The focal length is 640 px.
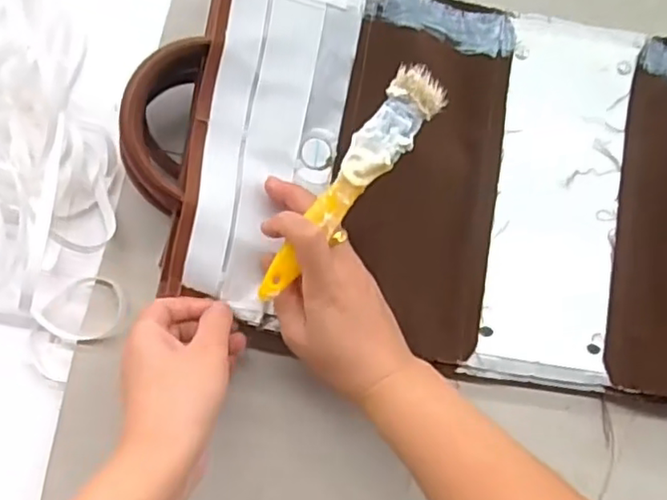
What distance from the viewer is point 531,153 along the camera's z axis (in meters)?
0.451

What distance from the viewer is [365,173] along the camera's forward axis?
1.186ft

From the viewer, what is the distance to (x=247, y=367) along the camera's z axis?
1.456 ft

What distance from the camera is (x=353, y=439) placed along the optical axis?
437mm

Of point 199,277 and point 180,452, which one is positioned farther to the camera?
point 199,277

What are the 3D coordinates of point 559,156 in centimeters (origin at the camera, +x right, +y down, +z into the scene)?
(15.8, -6.5, 45.2)

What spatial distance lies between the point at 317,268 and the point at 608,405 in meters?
0.243

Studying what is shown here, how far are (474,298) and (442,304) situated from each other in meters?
0.022

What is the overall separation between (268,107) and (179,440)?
0.211 m

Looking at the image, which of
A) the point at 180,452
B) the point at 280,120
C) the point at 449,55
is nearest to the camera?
the point at 180,452

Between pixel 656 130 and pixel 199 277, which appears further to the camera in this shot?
pixel 656 130

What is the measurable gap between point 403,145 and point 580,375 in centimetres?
20.9

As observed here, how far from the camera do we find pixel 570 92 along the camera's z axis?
457 millimetres

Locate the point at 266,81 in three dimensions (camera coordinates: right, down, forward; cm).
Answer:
(-4.3, -10.7, 40.8)

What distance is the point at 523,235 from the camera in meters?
0.443

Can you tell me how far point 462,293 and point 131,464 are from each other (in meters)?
0.240

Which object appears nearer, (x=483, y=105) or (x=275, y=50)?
(x=275, y=50)

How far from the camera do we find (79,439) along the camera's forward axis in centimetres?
43.1

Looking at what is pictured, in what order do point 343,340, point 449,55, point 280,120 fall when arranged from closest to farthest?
point 343,340
point 280,120
point 449,55

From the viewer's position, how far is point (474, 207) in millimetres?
445

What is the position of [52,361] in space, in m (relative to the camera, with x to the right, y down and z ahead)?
(-0.194, 0.077, 0.443)

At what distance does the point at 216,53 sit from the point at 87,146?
12.7cm

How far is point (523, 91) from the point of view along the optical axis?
0.456 metres
